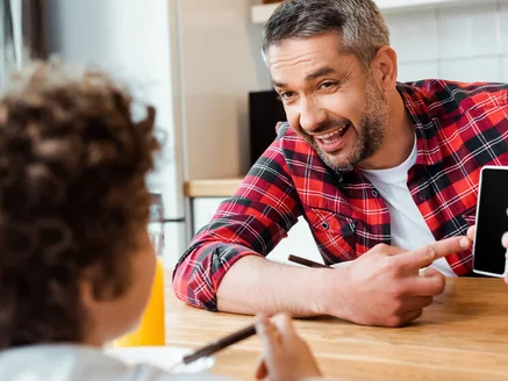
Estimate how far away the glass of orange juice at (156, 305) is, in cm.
98.4
